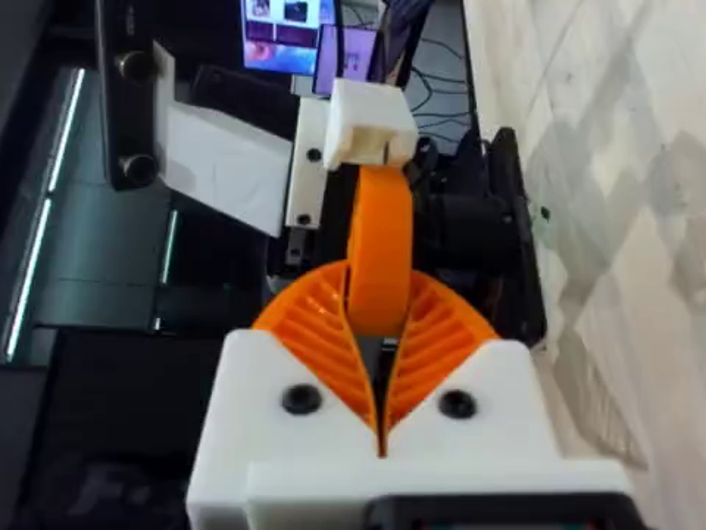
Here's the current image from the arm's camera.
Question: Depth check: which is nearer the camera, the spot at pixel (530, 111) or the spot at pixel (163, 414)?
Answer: spot at pixel (530, 111)

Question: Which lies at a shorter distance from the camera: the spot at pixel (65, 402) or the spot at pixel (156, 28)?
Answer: spot at pixel (156, 28)

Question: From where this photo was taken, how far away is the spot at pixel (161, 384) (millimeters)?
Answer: 1292

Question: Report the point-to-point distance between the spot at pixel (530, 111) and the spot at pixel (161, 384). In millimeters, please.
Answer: 1119

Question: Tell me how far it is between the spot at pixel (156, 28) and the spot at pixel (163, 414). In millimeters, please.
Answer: 1124

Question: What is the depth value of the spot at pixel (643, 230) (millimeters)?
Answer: 289

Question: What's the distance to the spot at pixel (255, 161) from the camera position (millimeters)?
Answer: 304

